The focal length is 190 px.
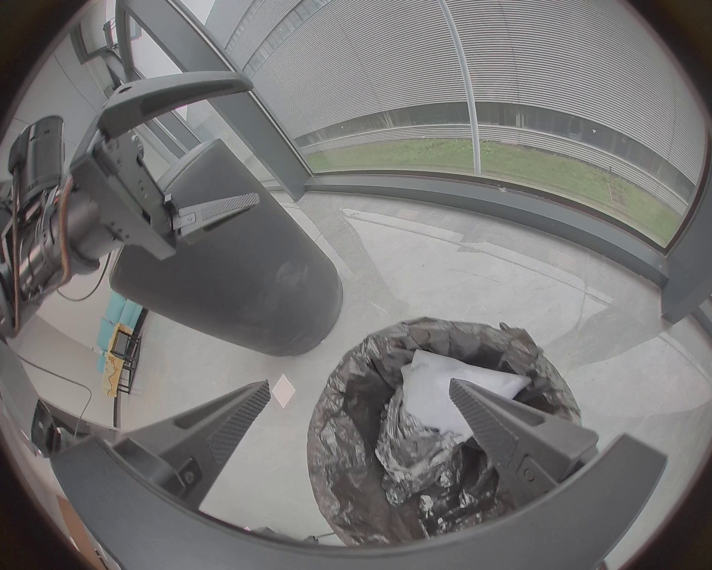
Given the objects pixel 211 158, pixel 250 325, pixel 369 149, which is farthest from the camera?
pixel 369 149

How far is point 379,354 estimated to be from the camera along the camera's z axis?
0.553ft

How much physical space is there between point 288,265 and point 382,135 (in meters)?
0.517

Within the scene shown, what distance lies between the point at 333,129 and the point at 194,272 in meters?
0.684

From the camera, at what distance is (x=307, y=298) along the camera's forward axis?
0.376m

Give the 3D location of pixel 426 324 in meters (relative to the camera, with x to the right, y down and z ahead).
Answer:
(0.061, 0.034, 0.160)

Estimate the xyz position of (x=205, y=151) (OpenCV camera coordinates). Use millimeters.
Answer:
(-207, -185, 190)

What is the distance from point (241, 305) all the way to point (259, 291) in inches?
1.44

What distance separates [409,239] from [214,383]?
0.874m

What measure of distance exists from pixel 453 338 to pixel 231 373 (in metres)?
0.730

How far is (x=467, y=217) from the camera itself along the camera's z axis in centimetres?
46.8

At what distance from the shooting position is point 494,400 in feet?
0.202

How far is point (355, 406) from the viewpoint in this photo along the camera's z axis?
6.79 inches

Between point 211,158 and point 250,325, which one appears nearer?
point 211,158

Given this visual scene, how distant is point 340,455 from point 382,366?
0.302ft

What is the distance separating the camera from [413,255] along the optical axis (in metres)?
0.489

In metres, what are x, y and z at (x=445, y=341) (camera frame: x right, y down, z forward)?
(0.076, 0.047, 0.150)

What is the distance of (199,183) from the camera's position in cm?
18.7

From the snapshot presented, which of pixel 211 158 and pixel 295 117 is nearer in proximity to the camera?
pixel 211 158

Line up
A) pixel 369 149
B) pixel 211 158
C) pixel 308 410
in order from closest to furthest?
pixel 211 158 → pixel 308 410 → pixel 369 149

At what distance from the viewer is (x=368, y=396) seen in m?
0.181

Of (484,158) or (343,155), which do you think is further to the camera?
(343,155)

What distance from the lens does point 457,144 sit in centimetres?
39.8
